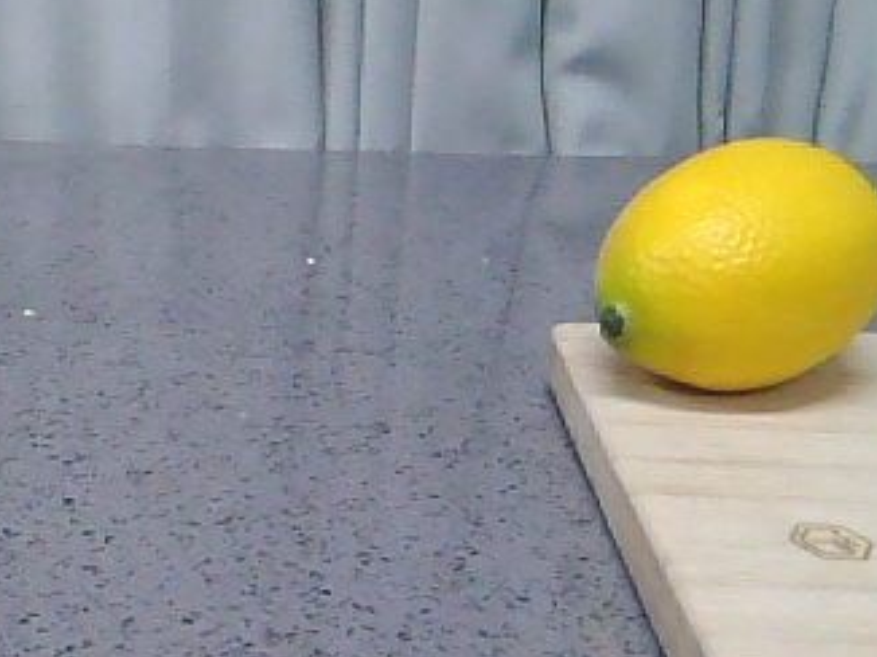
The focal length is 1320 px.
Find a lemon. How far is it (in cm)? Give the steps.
Pixel: (746, 265)
Endpoints: (746, 141), (746, 391)
Span in the image = 391 - 141 = 250 px
Physical span ≈ 6.8 cm
Distance from the camera = focal length * physical span / span in the image = 1320 * 6.8 / 250 = 35.9 cm
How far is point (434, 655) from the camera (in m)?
0.28
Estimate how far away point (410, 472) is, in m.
0.36
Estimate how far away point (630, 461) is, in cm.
32.7
